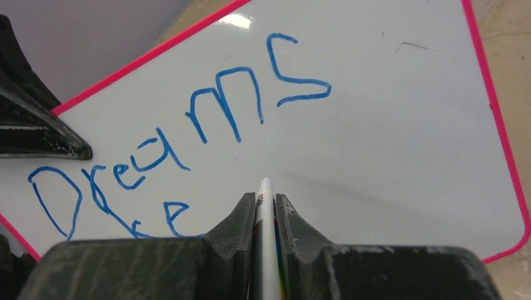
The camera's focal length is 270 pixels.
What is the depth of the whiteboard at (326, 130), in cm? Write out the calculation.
Real size ≈ 34.4 cm
Edges: (74, 130), (504, 130)
Size in the image = 504 - 74 = 430 px
Distance from the camera = focal length · real size / size in the image = 270 · 34.4 / 430 = 21.6 cm
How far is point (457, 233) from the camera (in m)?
0.236
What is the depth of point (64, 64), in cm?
57.1
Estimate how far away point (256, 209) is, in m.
0.123
